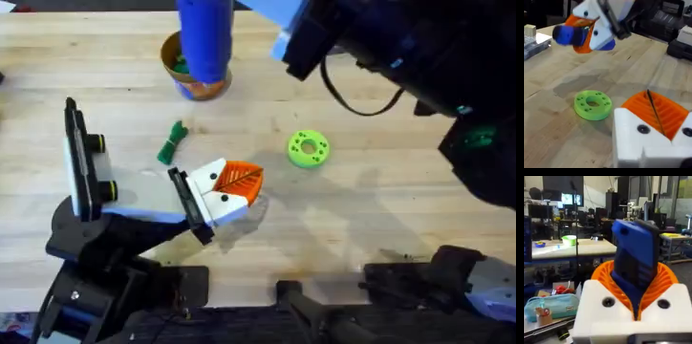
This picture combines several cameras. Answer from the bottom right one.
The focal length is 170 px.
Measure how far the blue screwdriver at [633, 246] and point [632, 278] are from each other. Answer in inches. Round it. 1 inch
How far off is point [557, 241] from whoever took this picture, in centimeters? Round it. 278 centimeters
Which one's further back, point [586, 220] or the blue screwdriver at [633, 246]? Point [586, 220]
